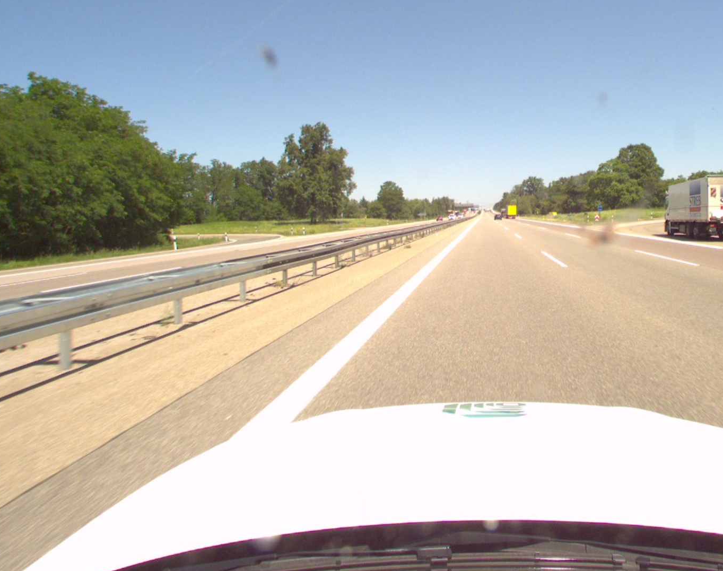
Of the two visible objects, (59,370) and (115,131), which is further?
(115,131)

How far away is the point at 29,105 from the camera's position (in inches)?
1824

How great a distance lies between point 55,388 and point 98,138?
45281 mm

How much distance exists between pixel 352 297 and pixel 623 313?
4926mm

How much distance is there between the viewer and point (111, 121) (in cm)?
4980

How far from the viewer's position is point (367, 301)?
31.2 feet

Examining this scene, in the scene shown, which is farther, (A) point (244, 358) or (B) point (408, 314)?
(B) point (408, 314)

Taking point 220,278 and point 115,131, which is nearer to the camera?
point 220,278

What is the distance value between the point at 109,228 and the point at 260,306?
144ft

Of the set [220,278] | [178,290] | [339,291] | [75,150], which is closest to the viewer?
[178,290]

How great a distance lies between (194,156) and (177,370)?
68820 mm

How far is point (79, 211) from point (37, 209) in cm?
424

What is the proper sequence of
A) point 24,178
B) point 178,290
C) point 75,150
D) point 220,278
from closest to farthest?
point 178,290, point 220,278, point 24,178, point 75,150

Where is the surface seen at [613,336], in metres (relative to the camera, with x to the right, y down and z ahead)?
(3.08, 0.65, 5.89)

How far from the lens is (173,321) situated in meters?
8.53

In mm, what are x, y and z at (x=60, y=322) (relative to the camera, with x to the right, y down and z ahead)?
(-2727, 281, 5760)

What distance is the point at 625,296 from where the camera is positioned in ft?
28.4

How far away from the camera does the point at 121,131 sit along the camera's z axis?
50124 millimetres

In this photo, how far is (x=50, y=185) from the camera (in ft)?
129

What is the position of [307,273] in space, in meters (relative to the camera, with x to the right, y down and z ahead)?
(-1.32, -0.40, 15.25)

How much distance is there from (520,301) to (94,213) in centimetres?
3928

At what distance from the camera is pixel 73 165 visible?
136 ft

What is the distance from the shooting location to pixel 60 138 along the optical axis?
38.1 metres
